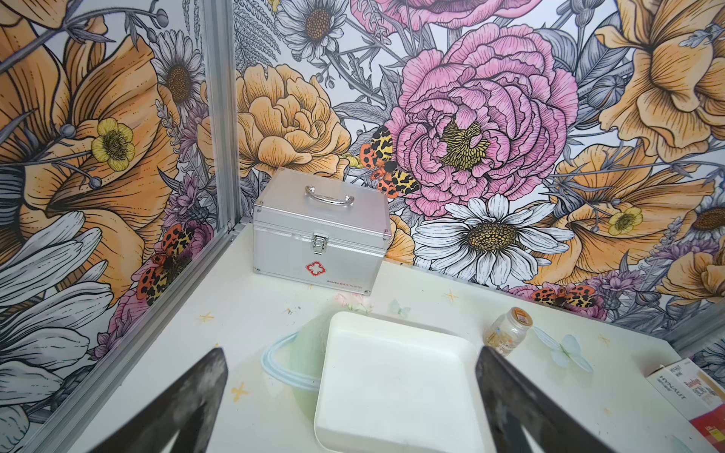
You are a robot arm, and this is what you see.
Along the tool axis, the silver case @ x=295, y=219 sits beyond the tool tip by 0.343 metres.
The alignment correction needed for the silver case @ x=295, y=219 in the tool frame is 0.106 metres to the left and 0.117 metres down.
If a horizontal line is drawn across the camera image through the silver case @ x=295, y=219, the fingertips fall below it.
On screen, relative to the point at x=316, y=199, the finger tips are lower.
